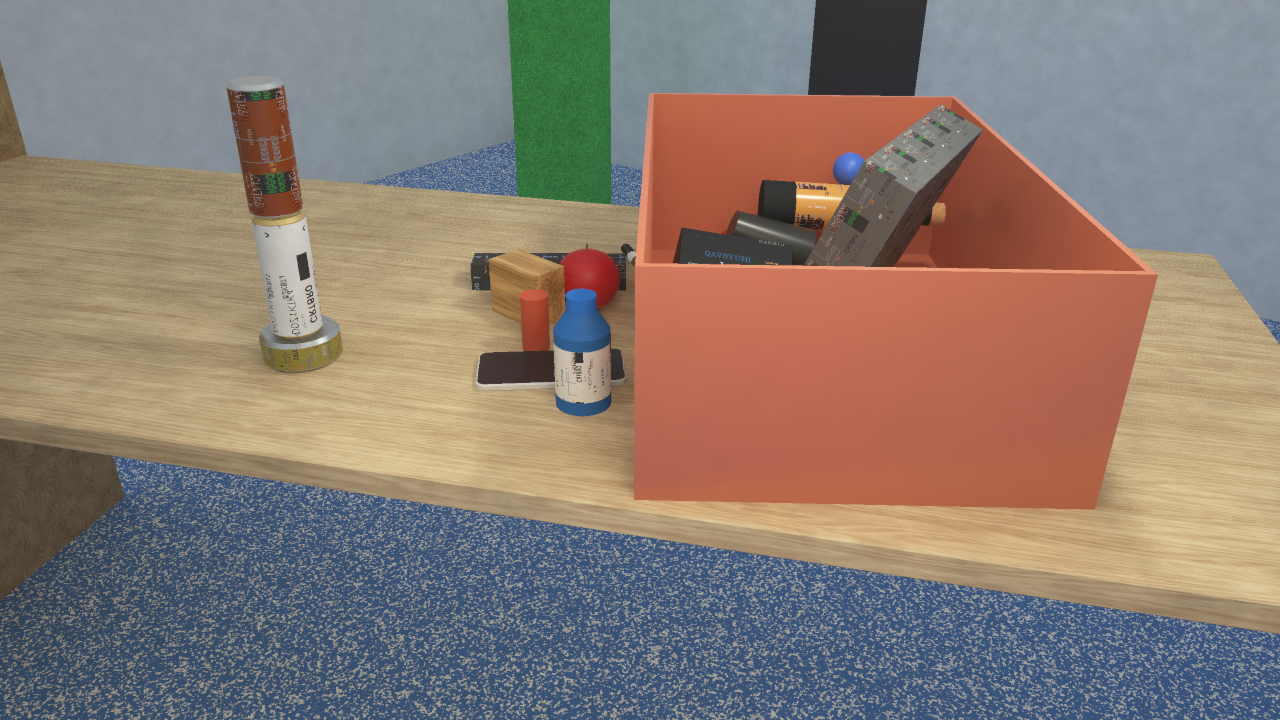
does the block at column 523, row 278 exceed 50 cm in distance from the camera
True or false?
True.
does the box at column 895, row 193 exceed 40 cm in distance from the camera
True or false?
True.
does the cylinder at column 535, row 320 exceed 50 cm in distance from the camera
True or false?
True.
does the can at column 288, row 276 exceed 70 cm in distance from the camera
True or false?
True.
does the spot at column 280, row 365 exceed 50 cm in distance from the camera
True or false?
True.
